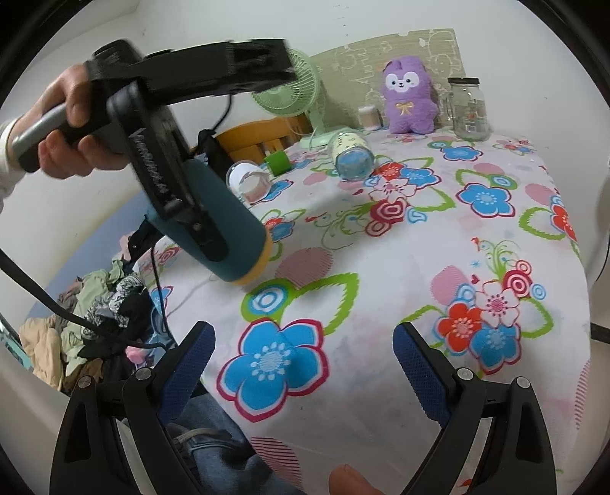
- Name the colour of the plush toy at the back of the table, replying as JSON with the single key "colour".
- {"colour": "purple"}
- Determine whether pixel (310, 375) or the point located at (278, 162) is closer to the camera. Reply in plain English.
- In the comparison between pixel (310, 375) and the point located at (278, 162), the closer to the camera is pixel (310, 375).
- distance from the point located at (278, 162) to pixel (285, 130)? Reply in plain English.
- The Euclidean distance from the point located at (278, 162) to pixel (285, 130) measures 16.4 inches.
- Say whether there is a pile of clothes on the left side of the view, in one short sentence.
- Yes, there is a pile of clothes on the left.
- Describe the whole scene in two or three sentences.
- A table with a white, flower-patterned cloth holds a purple plush toy, a clear jar with a dark lid, a green fan and a few other small items. A hand on the left holds a black gripping device next to a teal cylindrical container, and a pile of clothes lies beyond the table on the left. Two dark gripper jaws reach in from the bottom of the view.
- Checking: how far is the purple plush toy located at (408, 99) from my camera right now? Reply in plain English.
- The camera sees the purple plush toy located at (408, 99) at a depth of 16.4 inches.
- Can you measure the purple plush toy located at (408, 99) to pixel (117, 184)? Reply in plain English.
- The straight-line distance between the purple plush toy located at (408, 99) and pixel (117, 184) is 59.4 inches.
